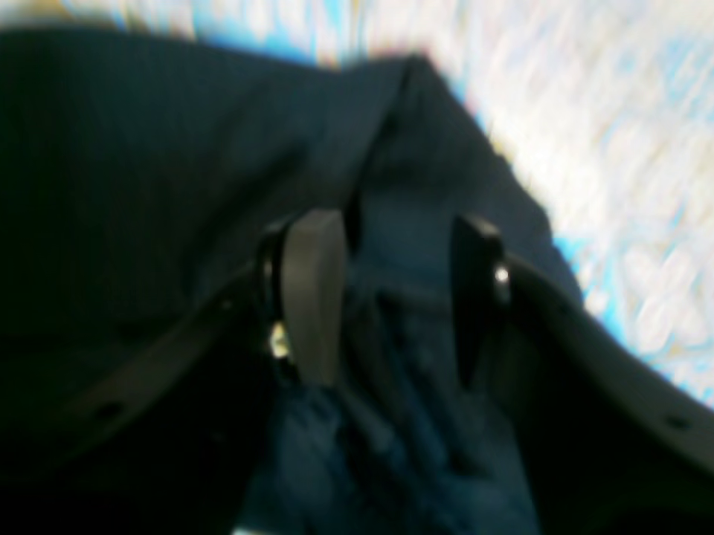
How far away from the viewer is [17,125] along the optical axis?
0.522ft

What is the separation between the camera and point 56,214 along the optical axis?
0.501ft

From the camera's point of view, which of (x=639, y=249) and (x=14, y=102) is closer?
(x=14, y=102)

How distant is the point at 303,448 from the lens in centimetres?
15.5

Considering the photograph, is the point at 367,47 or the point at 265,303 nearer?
the point at 265,303

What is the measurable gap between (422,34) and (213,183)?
0.16 meters

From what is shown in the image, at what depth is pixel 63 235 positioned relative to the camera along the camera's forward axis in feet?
0.50

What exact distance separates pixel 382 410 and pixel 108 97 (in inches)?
6.69

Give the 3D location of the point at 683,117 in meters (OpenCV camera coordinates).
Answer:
(0.260, -0.120, 0.302)

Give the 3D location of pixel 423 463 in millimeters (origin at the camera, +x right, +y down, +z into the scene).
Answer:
(27, 78, 161)

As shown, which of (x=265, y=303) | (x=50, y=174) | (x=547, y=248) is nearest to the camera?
(x=265, y=303)

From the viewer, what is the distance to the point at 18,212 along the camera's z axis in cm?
14.9

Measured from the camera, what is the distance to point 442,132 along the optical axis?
0.655ft

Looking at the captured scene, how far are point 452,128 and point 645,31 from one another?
0.24 m

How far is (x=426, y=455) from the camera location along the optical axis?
0.16 metres

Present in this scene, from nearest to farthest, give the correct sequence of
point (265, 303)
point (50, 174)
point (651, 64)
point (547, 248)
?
point (265, 303) → point (50, 174) → point (547, 248) → point (651, 64)

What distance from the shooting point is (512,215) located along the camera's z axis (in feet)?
0.66

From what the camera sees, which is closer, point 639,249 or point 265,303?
point 265,303

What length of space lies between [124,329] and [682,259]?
334mm

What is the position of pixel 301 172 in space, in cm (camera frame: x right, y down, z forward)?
(-2.3, -4.1, 17.6)

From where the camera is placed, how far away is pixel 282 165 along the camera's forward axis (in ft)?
0.57

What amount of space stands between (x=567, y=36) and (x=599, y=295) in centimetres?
18.6

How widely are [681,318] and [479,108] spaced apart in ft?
0.64
